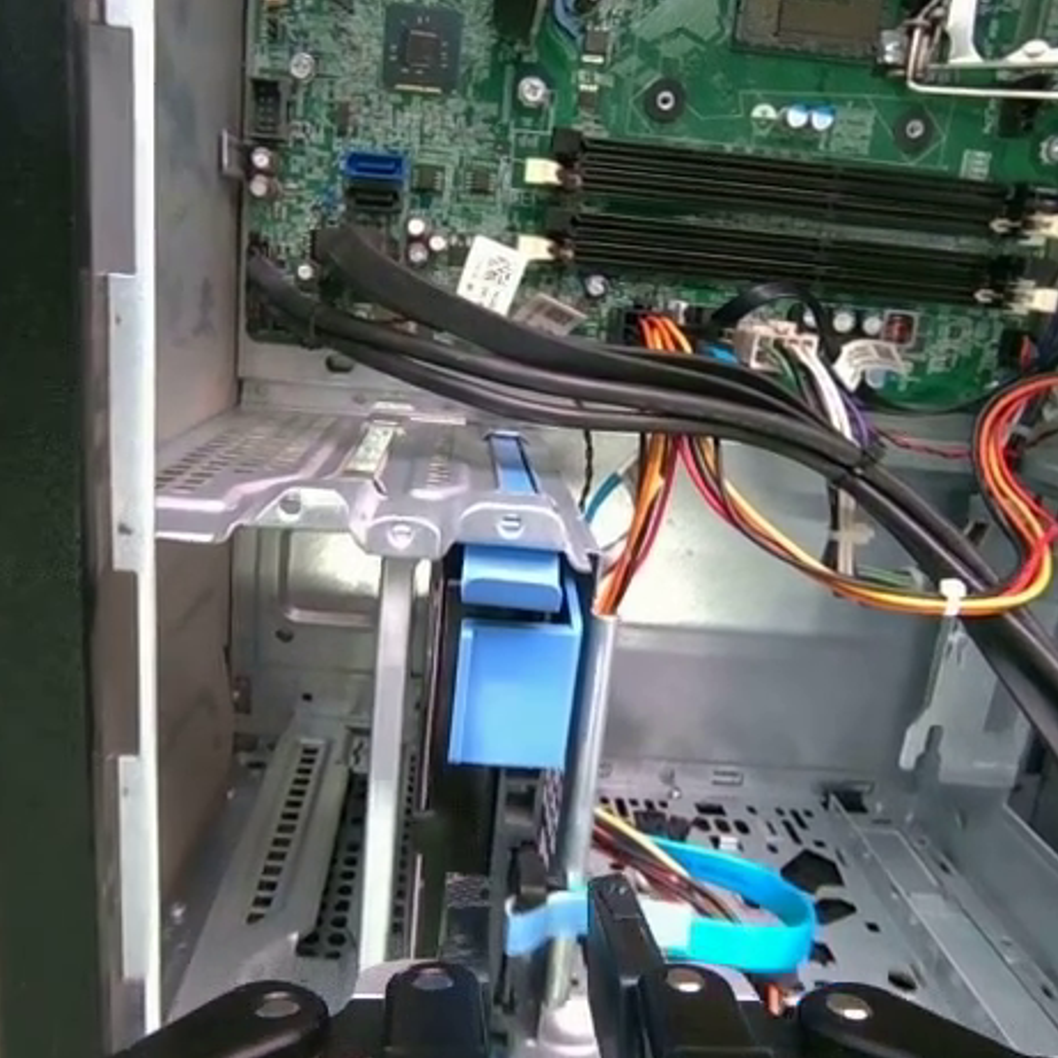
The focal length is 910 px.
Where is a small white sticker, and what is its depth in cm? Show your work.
Position in the image: (492, 276)
Edge pixels: (464, 264), (518, 284)
Apparent span = √((518 − 464)² + (284 − 264)²) = 58 px
Physical span ≈ 1.7 cm
Depth = focal length × physical span / apparent span = 910 × 1.7 / 58 = 26.7 cm
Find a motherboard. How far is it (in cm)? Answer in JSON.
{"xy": [685, 138], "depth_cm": 26.6}
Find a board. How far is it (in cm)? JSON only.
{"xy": [434, 97], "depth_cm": 26.2}
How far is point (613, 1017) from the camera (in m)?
0.119
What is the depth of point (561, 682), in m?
0.160
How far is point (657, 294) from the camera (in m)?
0.276
